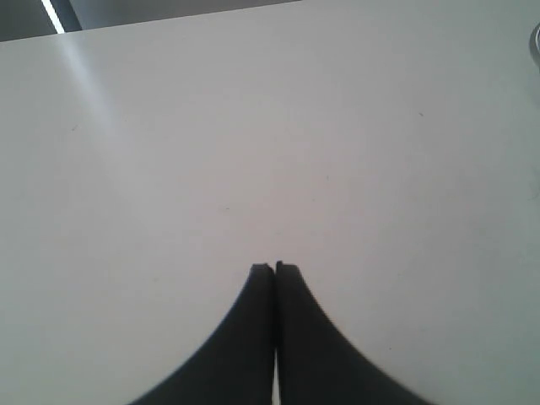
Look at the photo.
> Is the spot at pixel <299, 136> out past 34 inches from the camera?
No.
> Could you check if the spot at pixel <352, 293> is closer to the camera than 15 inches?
Yes.
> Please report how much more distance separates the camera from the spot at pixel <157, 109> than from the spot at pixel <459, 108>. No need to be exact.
About 3 inches.
